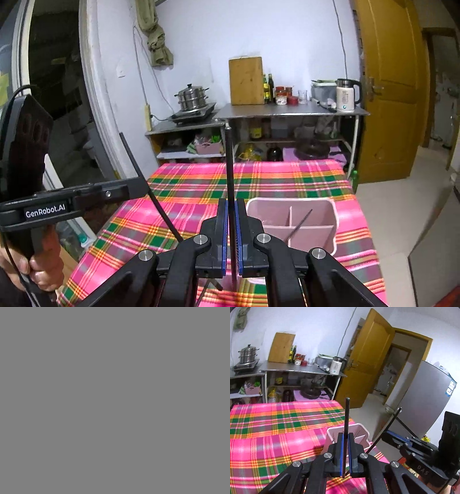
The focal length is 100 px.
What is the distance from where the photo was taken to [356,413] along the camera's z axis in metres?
2.094

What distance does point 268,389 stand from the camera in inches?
46.12

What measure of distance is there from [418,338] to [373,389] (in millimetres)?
2469

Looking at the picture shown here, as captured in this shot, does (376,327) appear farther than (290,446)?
Yes

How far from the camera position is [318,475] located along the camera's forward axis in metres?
0.052

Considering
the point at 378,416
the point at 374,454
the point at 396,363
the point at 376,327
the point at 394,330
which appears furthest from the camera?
the point at 396,363

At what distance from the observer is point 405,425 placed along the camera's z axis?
1013 mm

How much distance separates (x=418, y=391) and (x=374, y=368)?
1137 mm

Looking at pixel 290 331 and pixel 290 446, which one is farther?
pixel 290 331

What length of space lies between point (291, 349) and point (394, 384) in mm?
2832

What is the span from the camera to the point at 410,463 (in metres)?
0.098

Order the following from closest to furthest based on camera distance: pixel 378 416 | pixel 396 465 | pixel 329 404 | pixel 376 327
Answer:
1. pixel 396 465
2. pixel 329 404
3. pixel 376 327
4. pixel 378 416

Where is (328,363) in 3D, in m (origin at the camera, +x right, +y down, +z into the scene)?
(-0.248, -0.567, 1.444)

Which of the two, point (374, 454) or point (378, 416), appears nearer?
point (374, 454)

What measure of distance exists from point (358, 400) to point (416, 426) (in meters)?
1.414

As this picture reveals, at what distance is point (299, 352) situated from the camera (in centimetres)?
131.4

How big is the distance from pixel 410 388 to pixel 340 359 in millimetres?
960

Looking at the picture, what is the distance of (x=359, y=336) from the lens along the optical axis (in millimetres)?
1295

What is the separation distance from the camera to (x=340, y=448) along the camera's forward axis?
0.086m

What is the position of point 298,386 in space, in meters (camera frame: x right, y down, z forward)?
(-0.711, -0.222, 1.426)

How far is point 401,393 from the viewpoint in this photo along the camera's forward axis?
2641 mm

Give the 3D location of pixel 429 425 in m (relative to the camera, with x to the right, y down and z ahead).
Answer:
(0.900, 0.246, 0.768)

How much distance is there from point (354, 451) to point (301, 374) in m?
1.571
